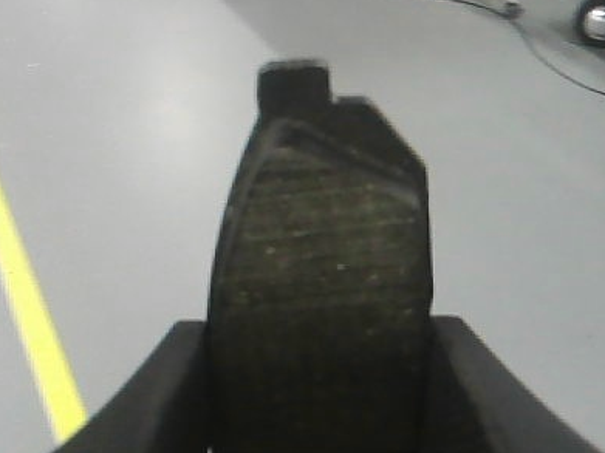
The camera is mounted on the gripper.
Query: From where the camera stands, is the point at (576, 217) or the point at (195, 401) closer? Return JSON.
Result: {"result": "point at (195, 401)"}
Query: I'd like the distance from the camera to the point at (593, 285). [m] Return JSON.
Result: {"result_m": 1.70}
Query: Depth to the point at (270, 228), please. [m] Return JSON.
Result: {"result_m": 0.11}
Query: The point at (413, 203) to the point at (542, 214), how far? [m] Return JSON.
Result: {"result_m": 1.88}
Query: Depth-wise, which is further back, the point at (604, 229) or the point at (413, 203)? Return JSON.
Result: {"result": "point at (604, 229)"}
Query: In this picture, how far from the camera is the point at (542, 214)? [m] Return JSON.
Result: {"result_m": 1.89}
